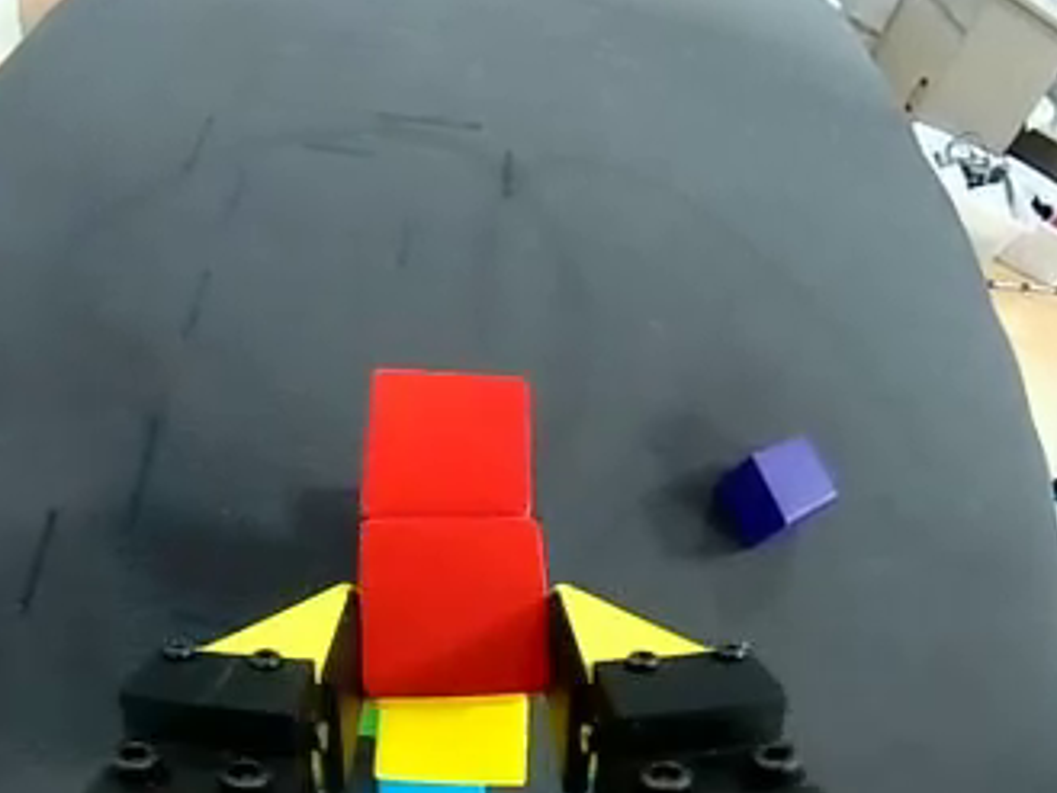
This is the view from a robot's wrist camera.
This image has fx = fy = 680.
Please work out how wide the top red cube at 444,438 is. Measure in meters.

0.030 m

